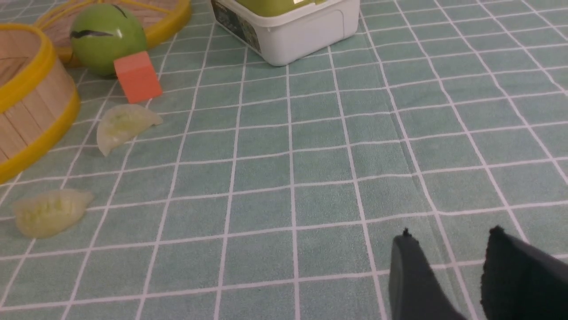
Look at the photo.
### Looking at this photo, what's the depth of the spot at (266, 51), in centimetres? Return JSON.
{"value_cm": 43.1}

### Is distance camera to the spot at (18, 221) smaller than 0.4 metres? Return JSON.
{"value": true}

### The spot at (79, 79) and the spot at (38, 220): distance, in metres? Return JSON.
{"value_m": 0.240}

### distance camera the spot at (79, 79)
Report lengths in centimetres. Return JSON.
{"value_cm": 47.8}

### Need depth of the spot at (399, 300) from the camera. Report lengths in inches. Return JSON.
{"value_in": 3.4}

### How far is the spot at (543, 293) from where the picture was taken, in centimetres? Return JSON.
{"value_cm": 8.3}

